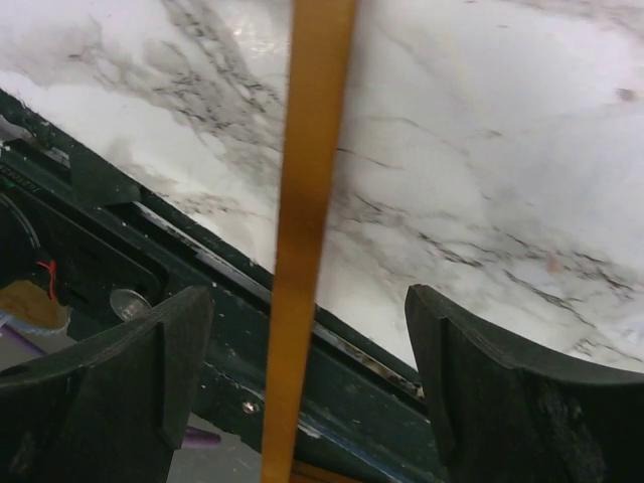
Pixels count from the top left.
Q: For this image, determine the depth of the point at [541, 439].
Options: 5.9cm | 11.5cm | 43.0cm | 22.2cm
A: 5.9cm
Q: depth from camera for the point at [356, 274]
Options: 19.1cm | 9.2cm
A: 19.1cm
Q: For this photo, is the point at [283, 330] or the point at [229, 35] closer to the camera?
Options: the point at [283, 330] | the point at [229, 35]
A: the point at [229, 35]
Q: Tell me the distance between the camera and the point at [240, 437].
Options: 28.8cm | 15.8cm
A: 28.8cm
